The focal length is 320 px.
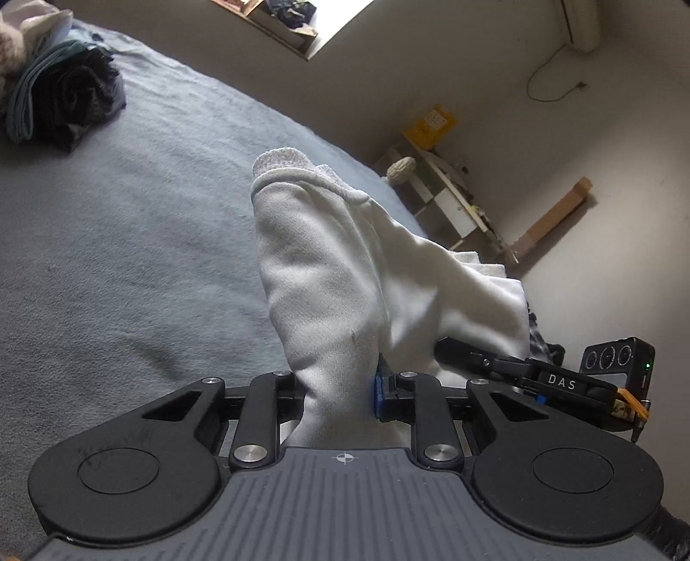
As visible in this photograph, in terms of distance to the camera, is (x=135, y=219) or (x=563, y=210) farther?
(x=563, y=210)

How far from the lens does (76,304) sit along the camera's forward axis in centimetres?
17.6

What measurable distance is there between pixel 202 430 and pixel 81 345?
6.85 inches

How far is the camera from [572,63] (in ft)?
4.83

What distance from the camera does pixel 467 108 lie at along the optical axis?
178.2 centimetres

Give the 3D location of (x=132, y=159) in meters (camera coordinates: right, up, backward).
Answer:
(-0.253, 0.149, -0.300)

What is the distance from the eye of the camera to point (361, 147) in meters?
1.78

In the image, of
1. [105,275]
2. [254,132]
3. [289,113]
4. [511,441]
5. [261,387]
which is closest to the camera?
[511,441]

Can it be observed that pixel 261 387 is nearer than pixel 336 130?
Yes

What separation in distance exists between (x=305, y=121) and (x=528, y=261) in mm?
1480

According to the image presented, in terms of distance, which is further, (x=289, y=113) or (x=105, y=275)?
(x=289, y=113)

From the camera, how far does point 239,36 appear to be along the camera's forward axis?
3.369 ft

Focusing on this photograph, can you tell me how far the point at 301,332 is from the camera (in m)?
0.12

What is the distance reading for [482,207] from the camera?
1.86 metres

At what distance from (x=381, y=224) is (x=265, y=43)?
1429 mm

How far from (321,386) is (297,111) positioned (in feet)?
5.39

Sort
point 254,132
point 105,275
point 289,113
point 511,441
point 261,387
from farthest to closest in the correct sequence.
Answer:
1. point 289,113
2. point 254,132
3. point 105,275
4. point 261,387
5. point 511,441

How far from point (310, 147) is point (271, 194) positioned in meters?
0.73

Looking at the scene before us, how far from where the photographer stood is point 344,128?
5.377 ft

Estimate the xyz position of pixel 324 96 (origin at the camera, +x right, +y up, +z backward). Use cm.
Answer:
(-10.9, 96.2, -144.1)

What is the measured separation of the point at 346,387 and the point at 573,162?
84.76 inches

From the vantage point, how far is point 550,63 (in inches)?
62.25

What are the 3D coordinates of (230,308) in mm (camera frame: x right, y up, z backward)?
(-110, -22, -296)
